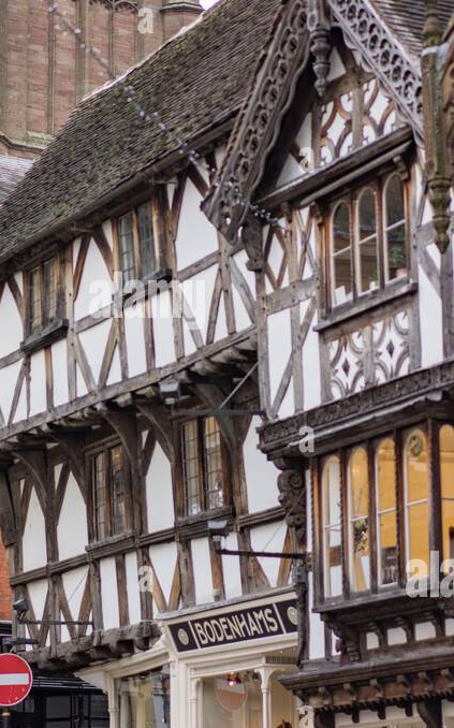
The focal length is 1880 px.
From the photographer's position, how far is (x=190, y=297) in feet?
69.1

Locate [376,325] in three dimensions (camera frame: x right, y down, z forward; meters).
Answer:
(1.34, -0.34, 16.99)

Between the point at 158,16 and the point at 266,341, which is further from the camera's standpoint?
the point at 158,16

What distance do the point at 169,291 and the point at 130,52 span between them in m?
47.7

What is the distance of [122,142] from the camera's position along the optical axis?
2504cm

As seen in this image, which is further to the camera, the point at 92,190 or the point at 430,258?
the point at 92,190

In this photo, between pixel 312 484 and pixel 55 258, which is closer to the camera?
pixel 312 484

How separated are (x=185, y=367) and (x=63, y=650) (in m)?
5.37

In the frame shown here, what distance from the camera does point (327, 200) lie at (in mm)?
18110

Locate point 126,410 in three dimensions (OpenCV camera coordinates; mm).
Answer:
(-1206, 558, 22489)

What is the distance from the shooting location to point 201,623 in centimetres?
2042

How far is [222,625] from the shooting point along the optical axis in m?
20.0

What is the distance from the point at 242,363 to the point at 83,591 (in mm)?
5442

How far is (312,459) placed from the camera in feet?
58.3

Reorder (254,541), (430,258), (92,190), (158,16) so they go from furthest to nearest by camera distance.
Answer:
(158,16) > (92,190) > (254,541) > (430,258)

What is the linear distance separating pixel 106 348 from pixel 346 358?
19.6 ft

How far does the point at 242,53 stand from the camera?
2257 cm

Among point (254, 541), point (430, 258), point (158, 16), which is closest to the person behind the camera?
point (430, 258)

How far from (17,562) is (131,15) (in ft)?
147

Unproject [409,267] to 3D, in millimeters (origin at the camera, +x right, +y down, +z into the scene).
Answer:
(1599, -843, 16594)

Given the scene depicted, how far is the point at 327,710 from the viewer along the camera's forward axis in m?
17.5

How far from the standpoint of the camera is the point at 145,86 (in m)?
26.2

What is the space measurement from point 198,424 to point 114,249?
2.75 metres
